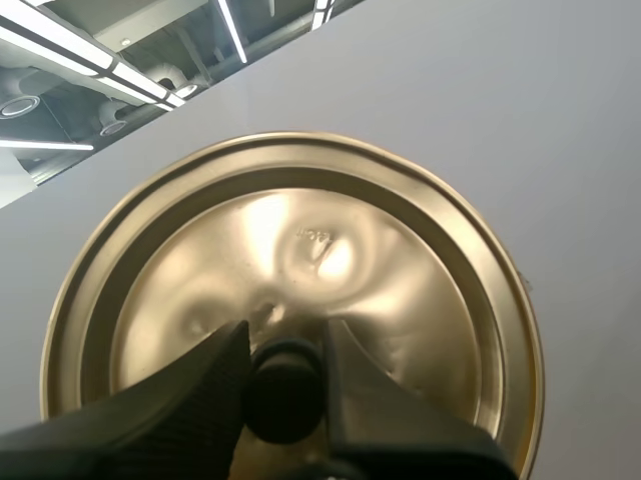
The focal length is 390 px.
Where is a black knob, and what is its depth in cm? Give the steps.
Position in the image: (283, 395)
Endpoints: (283, 341), (283, 443)
Apparent size = 443 − 341 = 102 px
Physical size ≈ 2.9 cm
Distance = focal length × physical size ÷ apparent size = 390 × 2.9 ÷ 102 = 11.1 cm
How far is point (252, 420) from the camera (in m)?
0.113
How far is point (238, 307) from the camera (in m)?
0.143
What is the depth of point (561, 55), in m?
0.350
